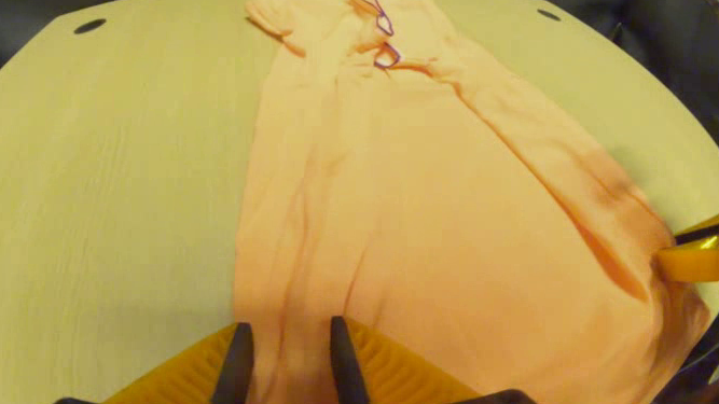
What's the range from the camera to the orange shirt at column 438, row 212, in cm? approx. 20.8 cm
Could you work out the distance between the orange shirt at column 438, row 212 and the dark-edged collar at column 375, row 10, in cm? approx. 28.0 cm
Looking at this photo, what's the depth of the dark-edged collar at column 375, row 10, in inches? approx. 13.1 in
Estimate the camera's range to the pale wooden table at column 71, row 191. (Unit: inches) approx. 7.1 in
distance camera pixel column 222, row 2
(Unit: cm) approx. 40.1 cm
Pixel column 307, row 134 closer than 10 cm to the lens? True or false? false
